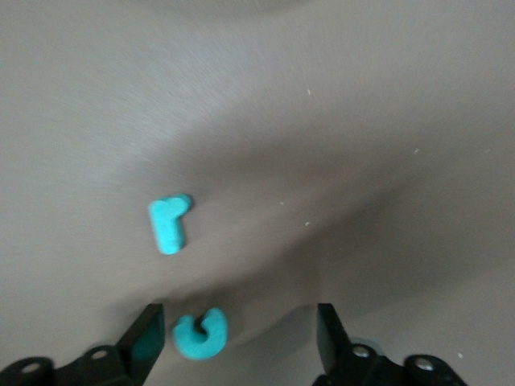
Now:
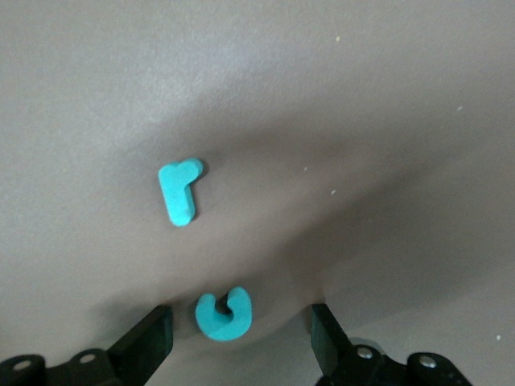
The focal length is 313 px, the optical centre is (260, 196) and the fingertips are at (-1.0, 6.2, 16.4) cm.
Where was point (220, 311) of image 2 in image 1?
[197, 330]
